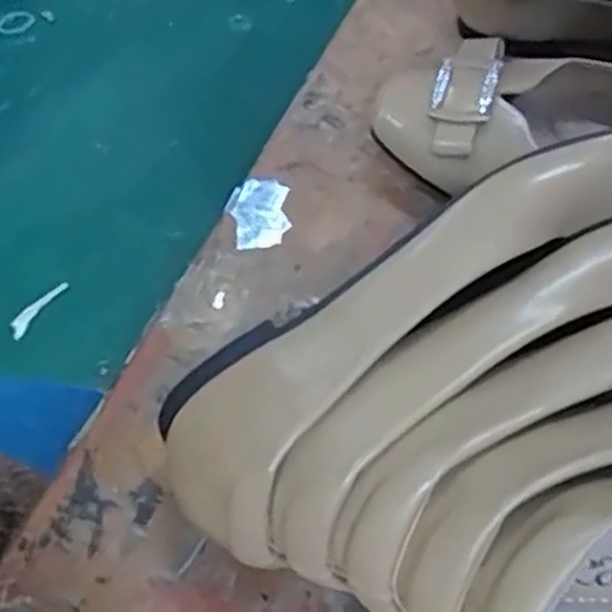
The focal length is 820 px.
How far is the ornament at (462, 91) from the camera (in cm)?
37.1
